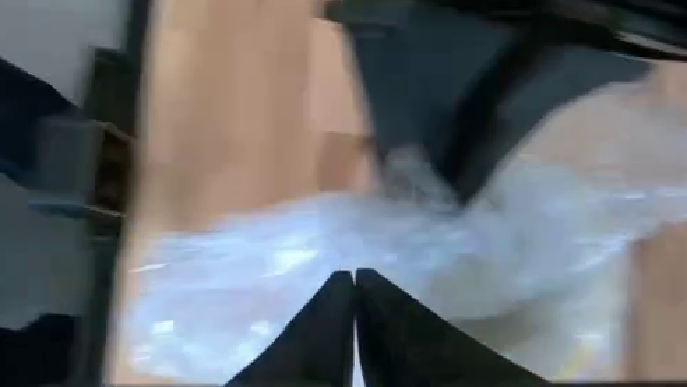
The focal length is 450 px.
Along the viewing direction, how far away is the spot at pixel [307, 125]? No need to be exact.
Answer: 10 in
